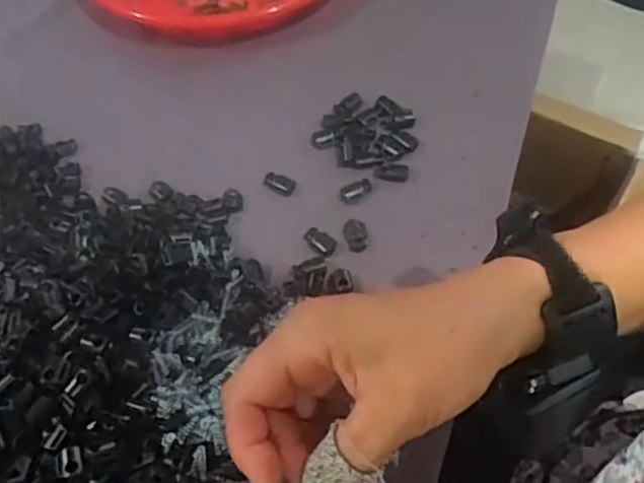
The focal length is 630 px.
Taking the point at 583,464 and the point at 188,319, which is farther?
the point at 583,464

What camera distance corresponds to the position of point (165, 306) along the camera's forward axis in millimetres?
347

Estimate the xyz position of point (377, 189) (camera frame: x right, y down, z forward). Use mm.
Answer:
(37, -35, 423)

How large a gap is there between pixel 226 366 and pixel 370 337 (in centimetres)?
12.4

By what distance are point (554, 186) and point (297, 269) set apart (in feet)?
2.127

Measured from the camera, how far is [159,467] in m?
0.320

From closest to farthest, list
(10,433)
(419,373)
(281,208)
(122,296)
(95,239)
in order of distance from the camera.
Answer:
1. (419,373)
2. (10,433)
3. (122,296)
4. (95,239)
5. (281,208)

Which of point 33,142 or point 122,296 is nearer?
point 122,296

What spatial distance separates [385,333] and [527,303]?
0.062 meters

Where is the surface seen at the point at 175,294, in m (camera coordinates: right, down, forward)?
(-0.082, 0.030, 0.354)

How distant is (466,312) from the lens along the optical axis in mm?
259

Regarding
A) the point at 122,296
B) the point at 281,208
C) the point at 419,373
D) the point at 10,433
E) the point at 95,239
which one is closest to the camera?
the point at 419,373

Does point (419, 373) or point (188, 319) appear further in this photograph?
point (188, 319)

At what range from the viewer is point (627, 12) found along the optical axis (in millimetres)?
1350

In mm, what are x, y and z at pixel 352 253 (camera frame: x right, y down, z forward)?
(19, 7, 396)

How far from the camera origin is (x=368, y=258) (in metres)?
0.394

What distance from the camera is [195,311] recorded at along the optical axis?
13.94 inches

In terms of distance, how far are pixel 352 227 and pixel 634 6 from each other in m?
1.261

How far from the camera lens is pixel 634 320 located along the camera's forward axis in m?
0.297

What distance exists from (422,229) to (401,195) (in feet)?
0.099

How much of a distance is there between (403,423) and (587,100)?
1349 mm

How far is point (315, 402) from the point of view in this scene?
29.3 cm

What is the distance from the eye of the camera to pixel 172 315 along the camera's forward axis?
0.347 metres
